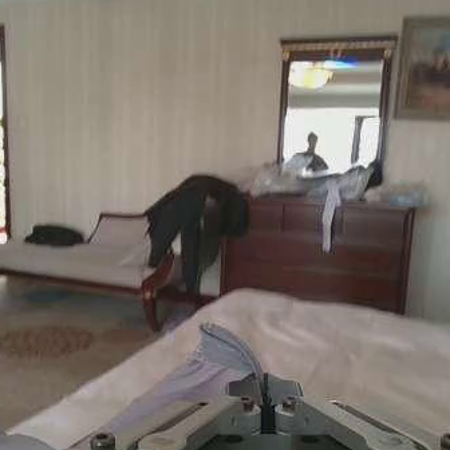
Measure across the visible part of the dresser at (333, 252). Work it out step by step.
Real span ≈ 112.0 cm
Opposite edges: (227, 240), (408, 261)
Span in the image = √((408 − 227)² + (261 − 240)²) = 182 px
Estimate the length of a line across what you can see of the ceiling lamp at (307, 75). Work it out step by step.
Real span ≈ 27.5 cm
Opposite edges: (290, 73), (331, 78)
Span in the image = √((331 − 290)² + (78 − 73)²) = 41 px
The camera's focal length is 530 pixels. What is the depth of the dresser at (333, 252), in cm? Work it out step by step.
Distance = focal length × real span ÷ span in the image = 530 × 112.0 ÷ 182 = 326.2 cm
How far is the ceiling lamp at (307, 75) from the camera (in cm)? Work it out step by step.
Distance = focal length × real span ÷ span in the image = 530 × 27.5 ÷ 41 = 355.5 cm
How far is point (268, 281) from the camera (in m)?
3.345
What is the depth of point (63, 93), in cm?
419.8
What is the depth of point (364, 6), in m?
3.327
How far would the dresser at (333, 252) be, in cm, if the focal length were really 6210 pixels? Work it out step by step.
Distance = focal length × real span ÷ span in the image = 6210 × 112.0 ÷ 182 = 3821.5 cm
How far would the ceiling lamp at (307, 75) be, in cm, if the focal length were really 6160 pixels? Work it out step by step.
Distance = focal length × real span ÷ span in the image = 6160 × 27.5 ÷ 41 = 4131.7 cm
